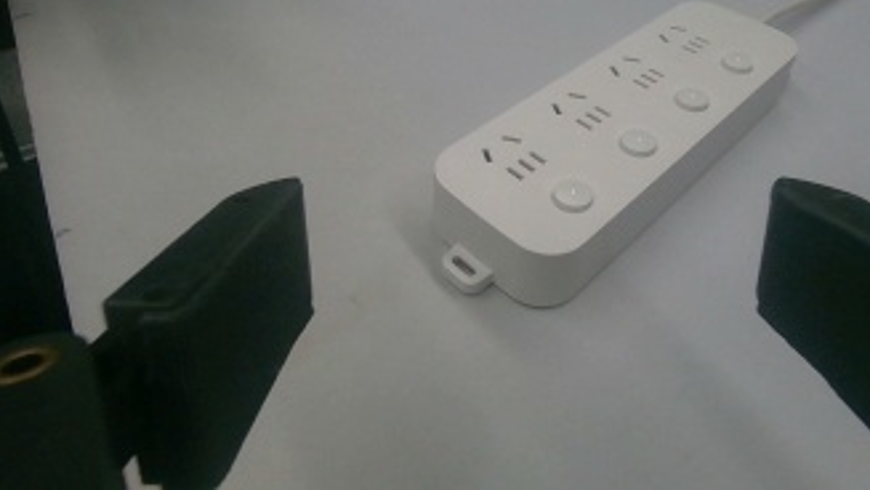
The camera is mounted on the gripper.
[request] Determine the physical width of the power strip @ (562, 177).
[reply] 70 mm
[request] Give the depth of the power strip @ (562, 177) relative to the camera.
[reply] 215 mm
